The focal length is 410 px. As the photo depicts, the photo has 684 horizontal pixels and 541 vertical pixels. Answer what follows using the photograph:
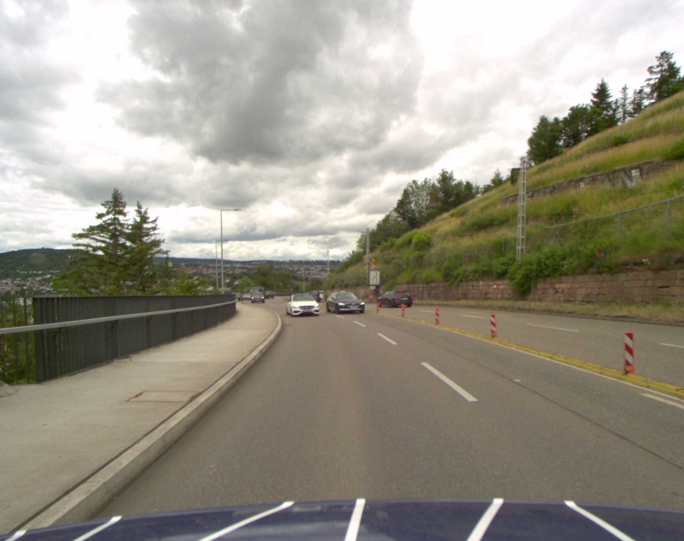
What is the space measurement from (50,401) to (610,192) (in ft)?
103

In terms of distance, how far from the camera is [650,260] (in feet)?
47.3

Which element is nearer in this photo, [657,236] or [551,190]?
[657,236]

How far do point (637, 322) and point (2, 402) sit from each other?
55.3 ft

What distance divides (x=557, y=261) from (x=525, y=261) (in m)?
3.06

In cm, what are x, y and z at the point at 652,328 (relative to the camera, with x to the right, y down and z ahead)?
(1013, 190, 1261)

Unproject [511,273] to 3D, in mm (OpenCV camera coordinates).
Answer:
(9939, 231, 23205)

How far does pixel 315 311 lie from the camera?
25.7 meters

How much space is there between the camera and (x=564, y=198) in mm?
28623

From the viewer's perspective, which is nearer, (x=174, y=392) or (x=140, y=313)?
(x=174, y=392)

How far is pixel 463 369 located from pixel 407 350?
294 cm

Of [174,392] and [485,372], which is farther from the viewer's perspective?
[485,372]

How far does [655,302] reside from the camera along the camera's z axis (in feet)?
45.4

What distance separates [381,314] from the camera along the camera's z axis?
25.2 m

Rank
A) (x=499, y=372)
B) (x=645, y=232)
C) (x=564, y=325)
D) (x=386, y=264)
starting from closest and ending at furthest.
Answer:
1. (x=499, y=372)
2. (x=564, y=325)
3. (x=645, y=232)
4. (x=386, y=264)

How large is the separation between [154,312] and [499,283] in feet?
67.2

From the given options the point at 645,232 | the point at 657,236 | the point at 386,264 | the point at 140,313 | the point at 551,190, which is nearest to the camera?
the point at 140,313

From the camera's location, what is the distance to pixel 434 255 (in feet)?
119

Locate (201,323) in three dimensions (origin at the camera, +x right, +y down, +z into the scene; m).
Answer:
(-4.89, 1.90, 14.55)

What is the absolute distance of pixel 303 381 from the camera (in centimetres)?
765

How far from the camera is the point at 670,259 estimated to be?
13.6 m

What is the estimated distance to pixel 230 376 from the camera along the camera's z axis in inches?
303

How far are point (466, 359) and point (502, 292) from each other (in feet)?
55.6
